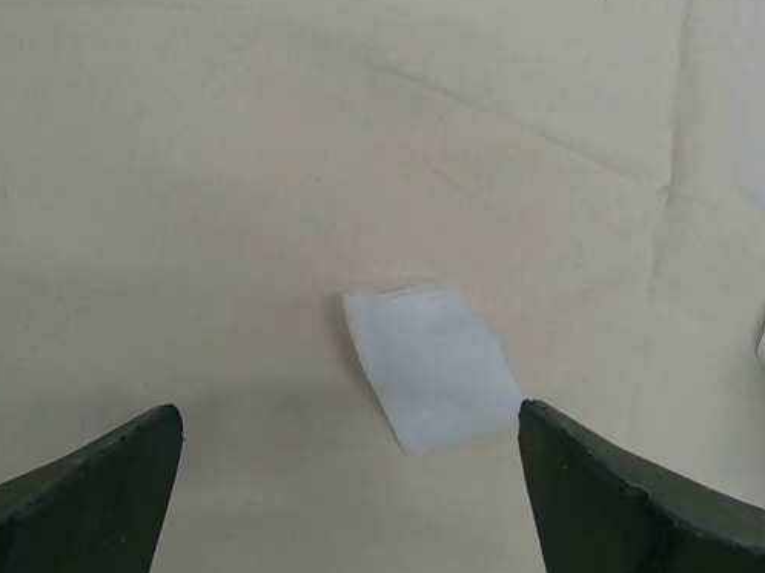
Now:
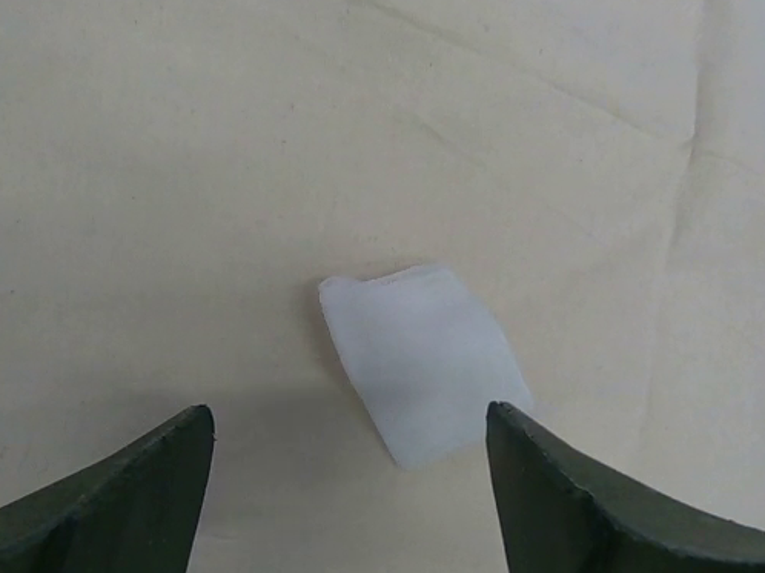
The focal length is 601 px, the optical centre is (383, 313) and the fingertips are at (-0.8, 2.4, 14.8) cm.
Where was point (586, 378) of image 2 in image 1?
[574, 389]
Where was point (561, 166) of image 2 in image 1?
[553, 205]
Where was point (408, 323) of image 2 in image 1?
[418, 331]
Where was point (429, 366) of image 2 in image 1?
[435, 368]
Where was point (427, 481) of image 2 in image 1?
[432, 467]
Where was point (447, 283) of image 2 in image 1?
[452, 300]
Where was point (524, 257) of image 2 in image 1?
[520, 281]
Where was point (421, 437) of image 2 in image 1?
[428, 428]
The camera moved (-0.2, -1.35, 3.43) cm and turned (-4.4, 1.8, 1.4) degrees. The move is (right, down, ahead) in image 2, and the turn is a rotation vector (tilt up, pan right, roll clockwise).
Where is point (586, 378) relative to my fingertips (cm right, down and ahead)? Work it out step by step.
Match in image 1: (574, 389)
Lens distortion: small
With the camera's turn undone = (574, 389) rotated by (4.4, -1.8, -1.4) degrees = (553, 338)
Parallax in y = 338 - 378 = -40 px
Pixels from centre = 338 - 313 = 25 px
Depth = (focal length · move down - pixels from centre · move ahead) / parallax = (601 · (-1.35) - 25 · 3.43) / (-40) = (-811.35 - 85.75) / (-40) = -897.1 / (-40) = 22.4 cm
Right of the camera = (x - centre x) · depth / focal length = (586 - 383) · 22.4 / 601 = 7.6 cm
Down from the camera = (y - centre y) · depth / focal length = (378 - 313) · 22.4 / 601 = 2.4 cm
Offset = (right, down, depth) - fingertips = (7.6, 2.4, 22.4) - (-0.8, 2.4, 14.8) = (8.4, 0.0, 7.6) cm
Is that point where the fingertips would close? no
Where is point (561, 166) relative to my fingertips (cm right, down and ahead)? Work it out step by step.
Match in image 1: (553, 205)
Lens distortion: small
With the camera's turn undone = (553, 205) rotated by (4.4, -1.8, -1.4) degrees = (532, 154)
Parallax in x = 532 - 561 = -29 px
Pixels from centre = 532 - 383 = 149 px
Depth = (focal length · move right - pixels from centre · move ahead) / parallax = (601 · (-0.2) - 149 · 3.43) / (-29) = (-120.2 - 511.07) / (-29) = -631.27 / (-29) = 21.8 cm
Right of the camera = (x - centre x) · depth / focal length = (561 - 383) · 21.8 / 601 = 6.5 cm
Down from the camera = (y - centre y) · depth / focal length = (166 - 313) · 21.8 / 601 = -5.3 cm
Offset = (right, down, depth) - fingertips = (6.5, -5.3, 21.8) - (-0.8, 2.4, 14.8) = (7.3, -7.7, 7.0) cm
Is that point where the fingertips would close? no
